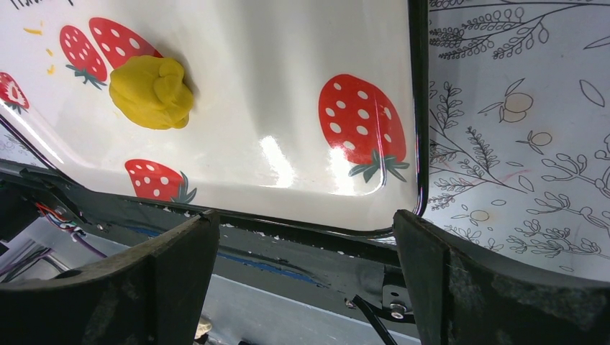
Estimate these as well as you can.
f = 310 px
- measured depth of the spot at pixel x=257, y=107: 17.1 cm.
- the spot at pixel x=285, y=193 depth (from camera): 21.7 cm.
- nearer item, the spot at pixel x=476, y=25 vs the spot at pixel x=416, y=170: The spot at pixel x=476, y=25.
